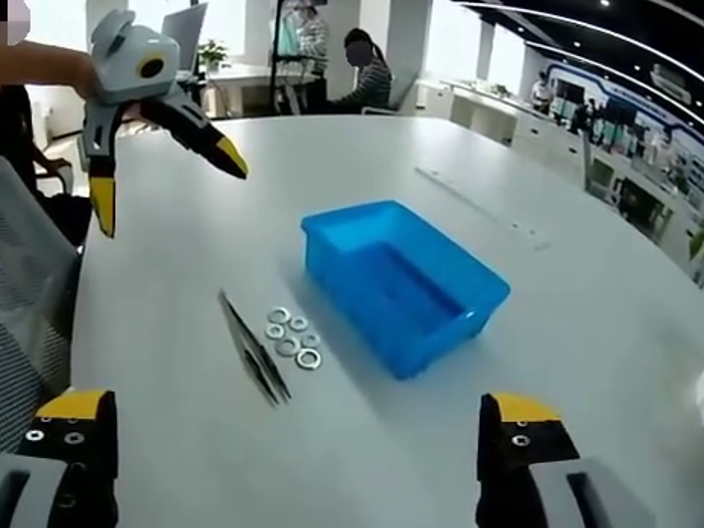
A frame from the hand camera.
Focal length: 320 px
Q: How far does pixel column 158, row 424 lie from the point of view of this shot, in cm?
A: 16.3 centimetres
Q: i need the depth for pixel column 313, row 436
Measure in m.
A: 0.184 metres
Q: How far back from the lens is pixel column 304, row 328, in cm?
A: 25.6 centimetres
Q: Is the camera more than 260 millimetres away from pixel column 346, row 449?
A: no
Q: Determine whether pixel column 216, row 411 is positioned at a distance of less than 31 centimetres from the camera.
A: yes
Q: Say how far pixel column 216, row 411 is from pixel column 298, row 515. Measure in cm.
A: 8.8 centimetres
